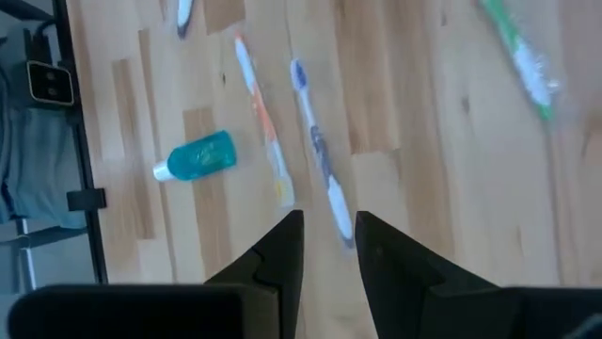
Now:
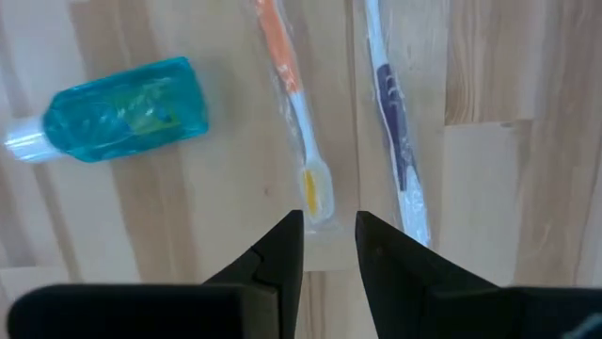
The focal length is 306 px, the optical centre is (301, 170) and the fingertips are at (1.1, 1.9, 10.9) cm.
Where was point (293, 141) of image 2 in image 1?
[274, 166]
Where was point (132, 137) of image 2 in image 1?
[202, 167]
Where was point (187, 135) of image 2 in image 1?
[226, 165]
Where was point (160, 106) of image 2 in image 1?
[214, 152]
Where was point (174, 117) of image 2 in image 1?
[219, 157]
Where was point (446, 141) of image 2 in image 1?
[353, 162]
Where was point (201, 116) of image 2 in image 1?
[232, 156]
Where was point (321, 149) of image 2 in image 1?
[287, 169]
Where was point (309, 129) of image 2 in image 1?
[282, 160]
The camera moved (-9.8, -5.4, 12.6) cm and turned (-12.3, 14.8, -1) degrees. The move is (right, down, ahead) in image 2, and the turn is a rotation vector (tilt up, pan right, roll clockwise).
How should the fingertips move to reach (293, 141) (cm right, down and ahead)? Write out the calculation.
Same point in image 1: (274, 166)
Lens distortion: small
Without the rotation = (274, 166) rotated by (12.3, -14.8, 1) degrees = (189, 95)
Disparity in x = 189 - 293 = -104 px
Pixels from centre = 189 - 301 = -112 px
Depth = (focal length * move right - pixels from centre * move ahead) / disparity = (306 * (-9.8) - (-112) * 12.6) / (-104) = (-2998.8 - (-1411.2)) / (-104) = -1587.6 / (-104) = 15.3 cm
Right of the camera = (x - centre x) * depth / focal length = (293 - 301) * 15.3 / 306 = -0.4 cm
Down from the camera = (y - centre y) * depth / focal length = (141 - 170) * 15.3 / 306 = -1.5 cm
From the fingertips = (right, down, depth) - fingertips = (-0.4, -1.5, 15.3) - (1.1, 1.9, 10.9) = (-1.5, -3.4, 4.4) cm
Would closing now pinch that exact spot? no
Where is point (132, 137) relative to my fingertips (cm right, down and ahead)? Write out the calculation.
Same point in image 1: (202, 167)
Lens distortion: small
Without the rotation = (202, 167) rotated by (12.3, -14.8, 1) degrees = (100, 92)
Disparity in y = 92 - 137 = -45 px
Pixels from centre = 92 - 170 = -78 px
Depth = (focal length * move down - pixels from centre * move ahead) / disparity = (306 * (-5.4) - (-78) * 12.6) / (-45) = (-1652.4 - (-982.8)) / (-45) = -669.6 / (-45) = 14.9 cm
Right of the camera = (x - centre x) * depth / focal length = (132 - 301) * 14.9 / 306 = -8.2 cm
Down from the camera = (y - centre y) * depth / focal length = (137 - 170) * 14.9 / 306 = -1.6 cm
From the fingertips = (right, down, depth) - fingertips = (-8.2, -1.6, 14.9) - (1.1, 1.9, 10.9) = (-9.3, -3.5, 4.0) cm
Would closing now pinch that exact spot? no
